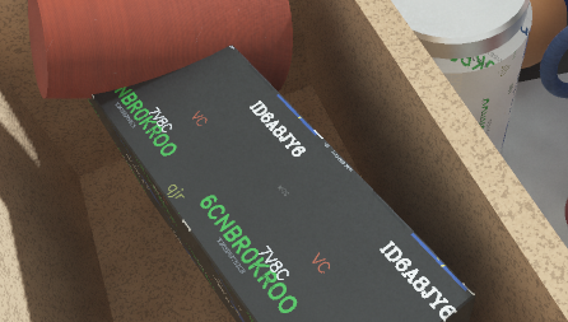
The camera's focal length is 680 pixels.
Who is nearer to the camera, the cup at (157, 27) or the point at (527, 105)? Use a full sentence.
Weighing the cup at (157, 27) against the point at (527, 105) for camera distance, the nearer is the cup at (157, 27).
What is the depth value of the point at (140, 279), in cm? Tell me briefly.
The point at (140, 279) is at a depth of 41.9 cm.
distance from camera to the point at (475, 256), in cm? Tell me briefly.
The point at (475, 256) is at a depth of 27.0 cm.
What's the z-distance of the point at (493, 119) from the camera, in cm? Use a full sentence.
From the viewpoint of this photo, the point at (493, 119) is 37.4 cm away.
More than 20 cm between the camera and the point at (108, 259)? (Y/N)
Y
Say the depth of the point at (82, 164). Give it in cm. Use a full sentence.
Looking through the camera, the point at (82, 164) is about 45.7 cm away.
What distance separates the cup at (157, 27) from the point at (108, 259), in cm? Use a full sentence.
The vector from the cup at (157, 27) to the point at (108, 259) has a length of 19.4 cm.
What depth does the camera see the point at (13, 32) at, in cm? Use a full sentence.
The photo places the point at (13, 32) at a depth of 35.3 cm.
